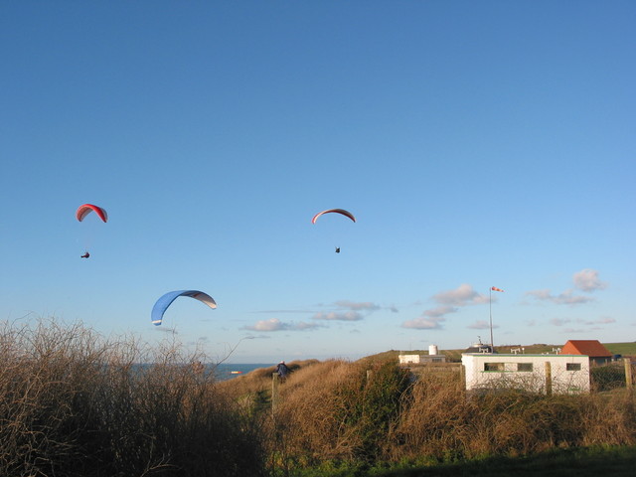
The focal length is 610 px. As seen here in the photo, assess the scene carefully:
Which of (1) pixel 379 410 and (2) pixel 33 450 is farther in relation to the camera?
(1) pixel 379 410

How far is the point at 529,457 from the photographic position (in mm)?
11695

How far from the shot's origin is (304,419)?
460 inches

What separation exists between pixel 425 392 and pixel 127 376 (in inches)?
283

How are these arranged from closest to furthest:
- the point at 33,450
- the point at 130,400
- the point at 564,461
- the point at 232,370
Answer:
the point at 33,450 < the point at 130,400 < the point at 232,370 < the point at 564,461

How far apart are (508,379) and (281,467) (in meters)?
6.06

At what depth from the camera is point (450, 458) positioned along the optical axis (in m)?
11.6

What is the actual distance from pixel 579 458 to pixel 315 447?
5.03m

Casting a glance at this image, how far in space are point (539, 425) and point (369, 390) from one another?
3584 mm

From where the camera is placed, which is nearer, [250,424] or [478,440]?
[250,424]

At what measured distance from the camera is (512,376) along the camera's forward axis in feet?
43.3

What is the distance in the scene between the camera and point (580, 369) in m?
16.6

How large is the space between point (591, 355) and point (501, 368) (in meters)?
21.4

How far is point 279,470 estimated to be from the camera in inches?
357

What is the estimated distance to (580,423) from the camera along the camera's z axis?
12.7 meters

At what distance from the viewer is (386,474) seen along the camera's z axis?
10656 millimetres

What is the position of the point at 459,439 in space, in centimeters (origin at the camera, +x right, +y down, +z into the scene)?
(280, 398, 1197)

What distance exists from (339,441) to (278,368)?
12.5m

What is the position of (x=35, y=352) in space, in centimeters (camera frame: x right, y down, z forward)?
(-279, 112, 597)

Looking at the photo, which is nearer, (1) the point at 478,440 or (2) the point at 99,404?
(2) the point at 99,404

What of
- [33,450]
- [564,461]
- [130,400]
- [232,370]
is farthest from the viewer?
[564,461]

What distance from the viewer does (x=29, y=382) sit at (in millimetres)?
5547

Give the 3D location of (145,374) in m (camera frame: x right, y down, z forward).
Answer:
(-1.94, 1.53, 6.82)
